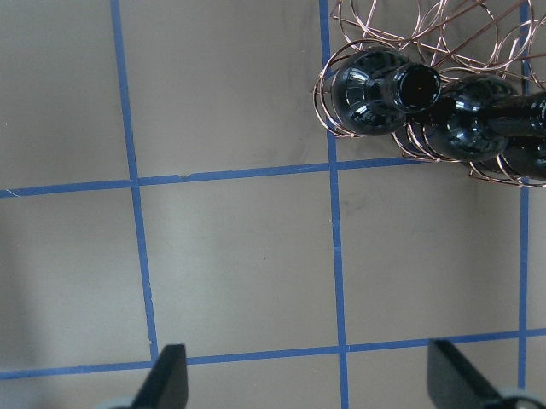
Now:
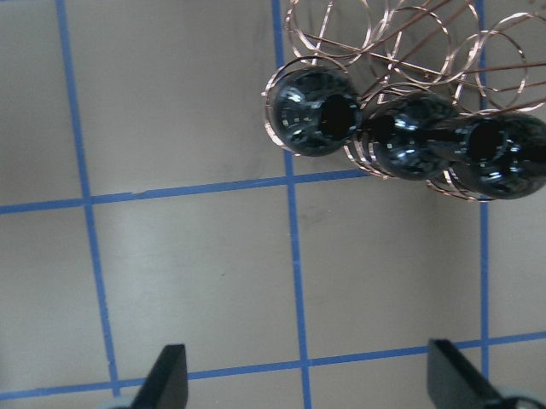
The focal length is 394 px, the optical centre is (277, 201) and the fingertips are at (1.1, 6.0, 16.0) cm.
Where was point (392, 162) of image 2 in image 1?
[450, 142]
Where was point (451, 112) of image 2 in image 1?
[511, 92]
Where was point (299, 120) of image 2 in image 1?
[365, 97]
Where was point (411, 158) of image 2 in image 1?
[472, 137]
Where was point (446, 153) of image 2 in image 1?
[514, 130]
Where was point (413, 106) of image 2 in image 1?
[470, 87]
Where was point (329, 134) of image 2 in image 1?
[411, 104]
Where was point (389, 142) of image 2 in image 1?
[447, 123]
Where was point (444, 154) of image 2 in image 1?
[509, 131]
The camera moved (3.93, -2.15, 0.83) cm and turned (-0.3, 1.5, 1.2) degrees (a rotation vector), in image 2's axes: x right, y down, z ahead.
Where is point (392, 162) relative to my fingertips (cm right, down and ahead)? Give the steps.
Same point in image 1: (450, 142)
Lens distortion: small
With the camera's turn undone = (450, 142) rotated by (0.3, -1.5, -1.2) degrees = (437, 137)
Shift in x = 437 − 392 = 45 px
Pixels from centre = 437 − 277 = 160 px
Depth = (focal length × move right − pixels from centre × move ahead) ÷ shift = (394 × 3.93 − 160 × 0.83) ÷ 45 = (1548.42 − 132.8) ÷ 45 = 1415.62 ÷ 45 = 31.5 cm
Right of the camera = (x − centre x) × depth ÷ focal length = (392 − 277) × 31.5 ÷ 394 = 9.2 cm
Down from the camera = (y − centre y) × depth ÷ focal length = (162 − 201) × 31.5 ÷ 394 = -3.1 cm
Offset = (right, down, depth) − fingertips = (9.2, -3.1, 31.5) − (1.1, 6.0, 16.0) = (8.1, -9.1, 15.5) cm
Between the fingers? no
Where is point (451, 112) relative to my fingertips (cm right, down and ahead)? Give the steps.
Same point in image 1: (511, 92)
Lens distortion: small
With the camera's turn undone = (511, 92) rotated by (0.3, -1.5, -1.2) degrees = (495, 87)
Shift in x = 495 − 451 = 44 px
Pixels from centre = 495 − 277 = 218 px
Depth = (focal length × move right − pixels from centre × move ahead) ÷ shift = (394 × 3.93 − 218 × 0.83) ÷ 44 = (1548.42 − 180.94) ÷ 44 = 1367.48 ÷ 44 = 31.1 cm
Right of the camera = (x − centre x) × depth ÷ focal length = (451 − 277) × 31.1 ÷ 394 = 13.7 cm
Down from the camera = (y − centre y) × depth ÷ focal length = (112 − 201) × 31.1 ÷ 394 = -7.0 cm
Offset = (right, down, depth) − fingertips = (13.7, -7.0, 31.1) − (1.1, 6.0, 16.0) = (12.6, -13.0, 15.1) cm
Between the fingers? no
